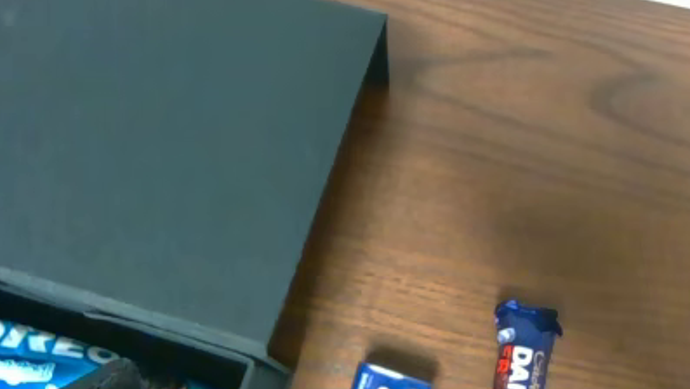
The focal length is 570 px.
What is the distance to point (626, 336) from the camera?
30.1 centimetres

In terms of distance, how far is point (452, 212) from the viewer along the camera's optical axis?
0.34 m

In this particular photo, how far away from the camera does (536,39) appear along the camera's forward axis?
0.38m

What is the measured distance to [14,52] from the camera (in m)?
0.30

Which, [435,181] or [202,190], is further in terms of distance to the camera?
[435,181]

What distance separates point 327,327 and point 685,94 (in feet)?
0.92

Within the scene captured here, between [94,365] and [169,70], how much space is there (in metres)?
0.14

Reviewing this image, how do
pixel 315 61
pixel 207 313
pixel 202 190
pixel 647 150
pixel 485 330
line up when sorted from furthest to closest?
pixel 647 150
pixel 485 330
pixel 315 61
pixel 202 190
pixel 207 313

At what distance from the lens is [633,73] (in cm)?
36.4

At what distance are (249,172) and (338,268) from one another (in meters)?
0.09

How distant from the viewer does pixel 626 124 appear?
0.35 m

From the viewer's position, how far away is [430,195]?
34.2 cm

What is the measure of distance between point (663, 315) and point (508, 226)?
0.333 feet

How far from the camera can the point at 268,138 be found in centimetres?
27.2

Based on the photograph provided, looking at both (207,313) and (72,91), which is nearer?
(207,313)

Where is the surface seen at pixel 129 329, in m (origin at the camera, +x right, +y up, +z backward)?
(-0.110, -0.070, -0.306)

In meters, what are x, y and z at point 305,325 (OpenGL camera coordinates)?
(-0.021, -0.073, -0.319)

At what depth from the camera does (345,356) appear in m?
0.31

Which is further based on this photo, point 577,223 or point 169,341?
point 577,223

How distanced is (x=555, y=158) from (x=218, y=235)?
0.21m

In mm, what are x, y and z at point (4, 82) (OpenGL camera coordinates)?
(-164, 54, -293)

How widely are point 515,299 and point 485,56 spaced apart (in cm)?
16.9

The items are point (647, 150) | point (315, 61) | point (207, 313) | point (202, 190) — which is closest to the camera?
point (207, 313)
